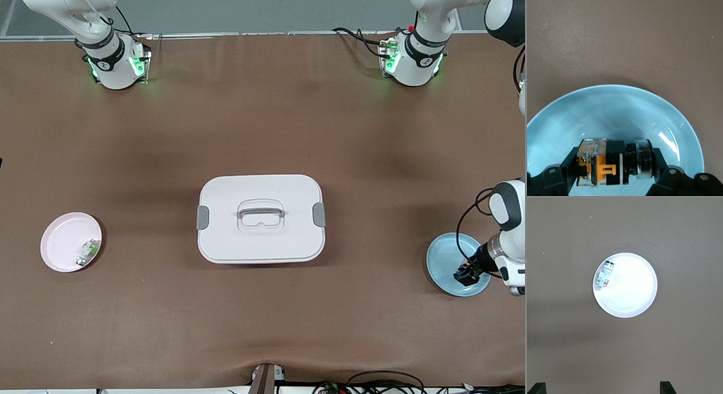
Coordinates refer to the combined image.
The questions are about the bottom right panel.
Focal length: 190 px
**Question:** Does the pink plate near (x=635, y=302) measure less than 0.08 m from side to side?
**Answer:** no

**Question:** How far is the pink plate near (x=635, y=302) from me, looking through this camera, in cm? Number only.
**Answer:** 57.7

